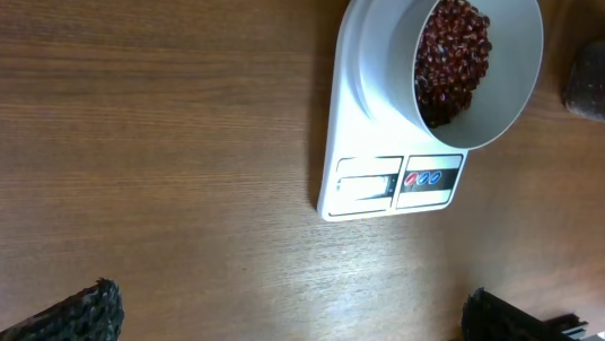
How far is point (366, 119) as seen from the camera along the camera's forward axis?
29.8 centimetres

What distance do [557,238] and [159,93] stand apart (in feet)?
1.790

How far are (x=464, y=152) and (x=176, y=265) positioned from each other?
28.5cm

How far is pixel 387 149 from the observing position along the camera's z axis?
12.56 inches

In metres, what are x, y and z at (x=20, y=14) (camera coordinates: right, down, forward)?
(-0.164, -0.091, 0.212)

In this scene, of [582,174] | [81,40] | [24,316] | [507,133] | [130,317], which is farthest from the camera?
[582,174]

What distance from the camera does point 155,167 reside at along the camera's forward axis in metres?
0.266

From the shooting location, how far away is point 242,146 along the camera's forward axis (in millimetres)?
289

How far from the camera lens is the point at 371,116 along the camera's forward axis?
0.291 metres

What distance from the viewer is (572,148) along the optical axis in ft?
1.528

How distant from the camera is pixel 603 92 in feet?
1.260

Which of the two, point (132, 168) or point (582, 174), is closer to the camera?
point (132, 168)

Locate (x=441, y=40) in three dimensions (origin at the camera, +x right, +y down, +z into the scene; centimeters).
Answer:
(10.6, -9.9, 28.0)

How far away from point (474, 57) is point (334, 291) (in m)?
0.251

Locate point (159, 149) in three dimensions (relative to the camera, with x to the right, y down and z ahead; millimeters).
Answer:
(-103, -15, 264)

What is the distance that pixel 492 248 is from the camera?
45.9 centimetres

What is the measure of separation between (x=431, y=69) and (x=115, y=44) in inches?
8.86

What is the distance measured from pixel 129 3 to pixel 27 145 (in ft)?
0.364

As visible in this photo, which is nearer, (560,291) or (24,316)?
(24,316)

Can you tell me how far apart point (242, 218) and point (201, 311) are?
91 millimetres

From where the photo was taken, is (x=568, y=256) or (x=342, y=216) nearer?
(x=342, y=216)

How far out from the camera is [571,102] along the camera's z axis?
0.421 metres

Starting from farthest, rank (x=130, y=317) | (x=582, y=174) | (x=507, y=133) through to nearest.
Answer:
(x=582, y=174)
(x=507, y=133)
(x=130, y=317)
